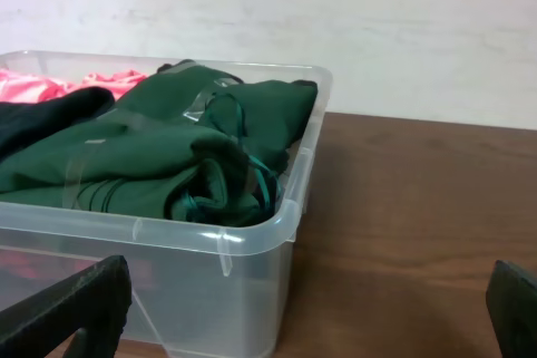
> Operator question: is the pink cloth @ 8,86 on the right of the gripper? True or false?
false
> Q: how far are the fingertips from the green garment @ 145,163?
11.6cm
> The container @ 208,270 is to the right of the end effector, true? True or false?
false
